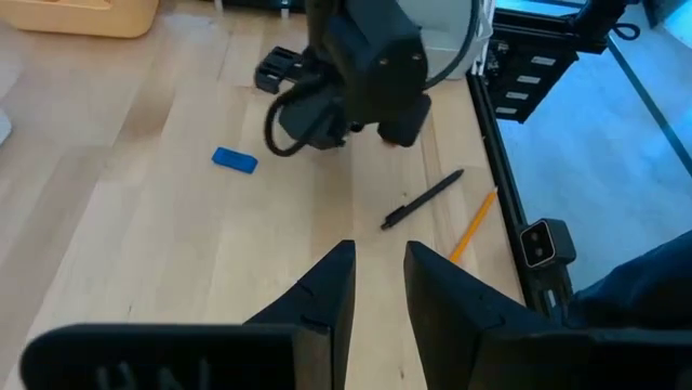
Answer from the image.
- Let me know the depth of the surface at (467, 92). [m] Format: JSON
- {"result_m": 0.55}
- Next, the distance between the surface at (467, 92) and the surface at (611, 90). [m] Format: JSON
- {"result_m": 2.00}
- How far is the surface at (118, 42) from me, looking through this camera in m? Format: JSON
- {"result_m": 0.49}
